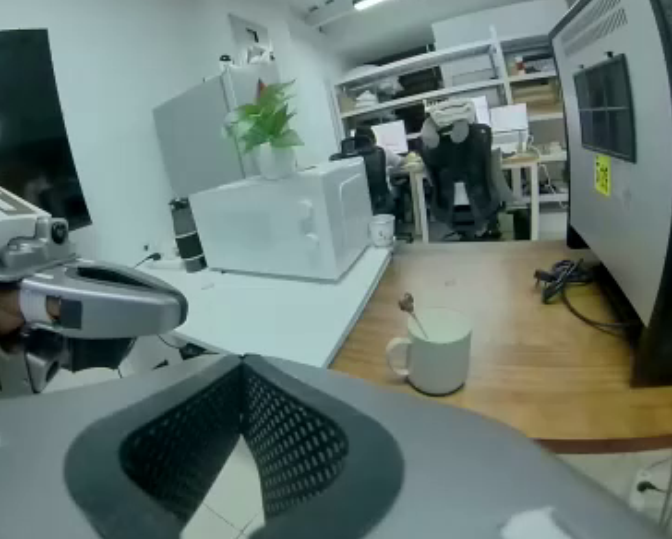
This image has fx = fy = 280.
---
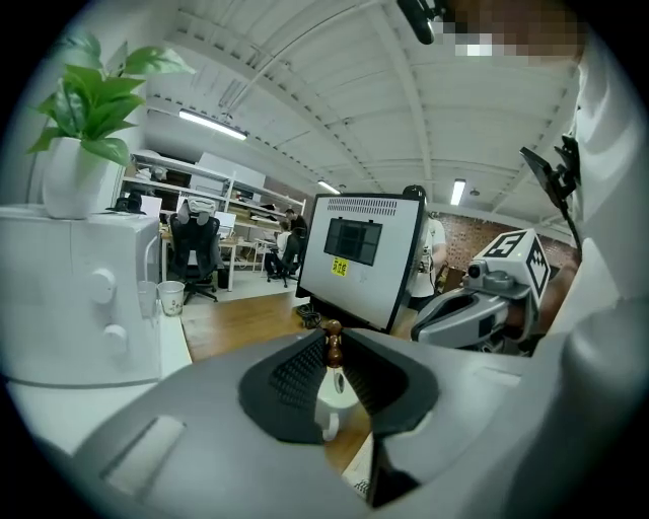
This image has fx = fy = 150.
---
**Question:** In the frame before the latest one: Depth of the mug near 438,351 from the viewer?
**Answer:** around 353 mm

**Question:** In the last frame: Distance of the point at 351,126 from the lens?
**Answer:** around 1972 mm

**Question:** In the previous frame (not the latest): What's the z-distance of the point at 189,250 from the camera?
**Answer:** around 815 mm

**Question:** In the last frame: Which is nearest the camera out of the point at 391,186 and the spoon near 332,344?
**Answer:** the spoon near 332,344

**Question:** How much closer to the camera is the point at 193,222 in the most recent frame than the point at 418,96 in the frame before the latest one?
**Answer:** 1607 mm

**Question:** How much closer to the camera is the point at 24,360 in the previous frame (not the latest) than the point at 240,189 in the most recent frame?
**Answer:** 2730 mm

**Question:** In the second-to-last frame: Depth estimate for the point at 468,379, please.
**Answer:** around 401 mm

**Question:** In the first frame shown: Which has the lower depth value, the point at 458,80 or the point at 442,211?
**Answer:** the point at 442,211

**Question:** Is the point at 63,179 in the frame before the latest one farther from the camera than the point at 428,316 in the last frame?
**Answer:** yes

